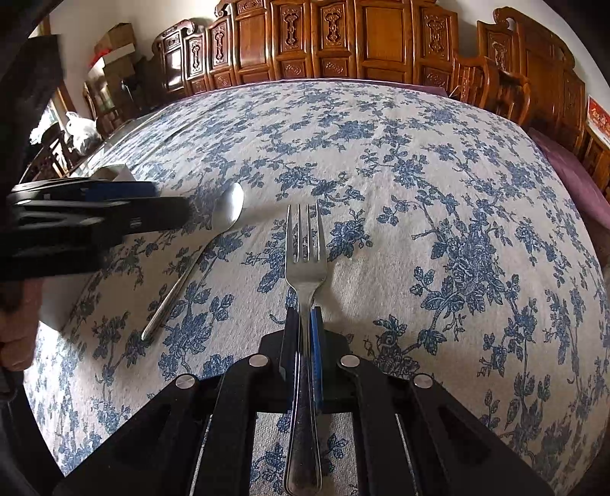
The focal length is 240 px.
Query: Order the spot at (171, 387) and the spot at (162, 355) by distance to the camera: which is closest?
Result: the spot at (171, 387)
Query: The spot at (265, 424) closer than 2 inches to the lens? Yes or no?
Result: no
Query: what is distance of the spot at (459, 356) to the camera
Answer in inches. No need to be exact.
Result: approximately 4 inches
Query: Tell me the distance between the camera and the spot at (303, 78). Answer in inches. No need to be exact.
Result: approximately 37 inches
